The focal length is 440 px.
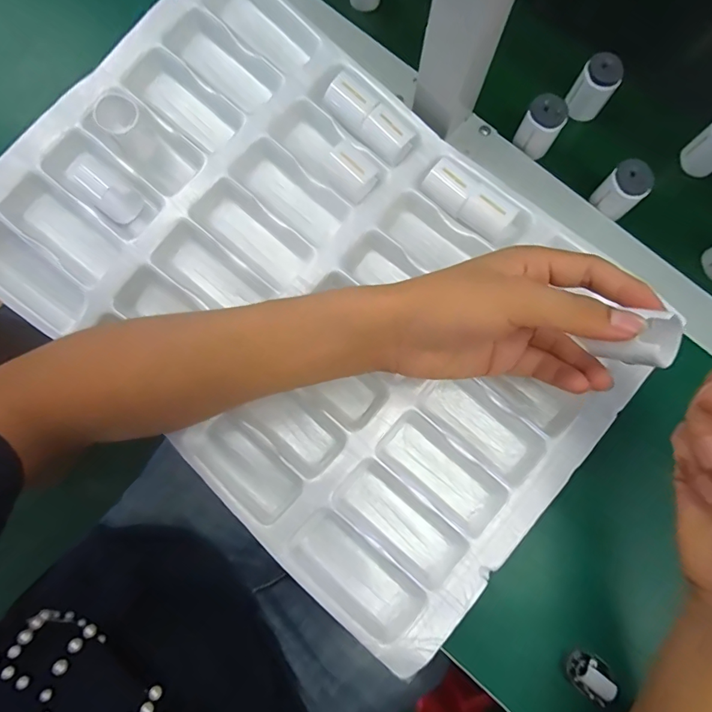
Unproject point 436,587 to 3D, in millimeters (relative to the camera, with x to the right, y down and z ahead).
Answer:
(53, 153, 288)

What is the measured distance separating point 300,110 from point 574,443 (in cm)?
32.0

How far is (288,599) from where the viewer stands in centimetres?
43.3

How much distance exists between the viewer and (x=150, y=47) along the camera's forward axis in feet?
1.124

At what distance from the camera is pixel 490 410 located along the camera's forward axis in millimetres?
333

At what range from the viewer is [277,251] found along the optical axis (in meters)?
0.358

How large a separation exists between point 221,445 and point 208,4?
0.339 meters

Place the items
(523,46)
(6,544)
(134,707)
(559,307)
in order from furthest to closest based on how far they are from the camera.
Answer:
(523,46) → (6,544) → (134,707) → (559,307)

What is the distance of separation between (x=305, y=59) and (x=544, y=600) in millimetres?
471

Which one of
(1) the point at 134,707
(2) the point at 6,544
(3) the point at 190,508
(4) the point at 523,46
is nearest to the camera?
(1) the point at 134,707

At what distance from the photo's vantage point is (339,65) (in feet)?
1.140

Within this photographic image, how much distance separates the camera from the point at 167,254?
0.337m

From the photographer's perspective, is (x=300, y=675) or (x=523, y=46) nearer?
(x=300, y=675)

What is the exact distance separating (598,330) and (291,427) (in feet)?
0.689

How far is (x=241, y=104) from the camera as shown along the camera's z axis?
0.340 meters

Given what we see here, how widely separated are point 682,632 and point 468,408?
0.564ft

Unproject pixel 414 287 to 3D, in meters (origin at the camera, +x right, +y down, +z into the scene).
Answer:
(0.033, -0.038, 0.249)

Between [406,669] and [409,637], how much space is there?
0.060ft

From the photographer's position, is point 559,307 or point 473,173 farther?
point 473,173

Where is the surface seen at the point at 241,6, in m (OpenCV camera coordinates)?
(-0.090, -0.276, 0.358)

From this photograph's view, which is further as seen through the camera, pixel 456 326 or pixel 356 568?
pixel 356 568

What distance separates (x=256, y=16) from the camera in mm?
359

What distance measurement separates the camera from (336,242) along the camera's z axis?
338mm
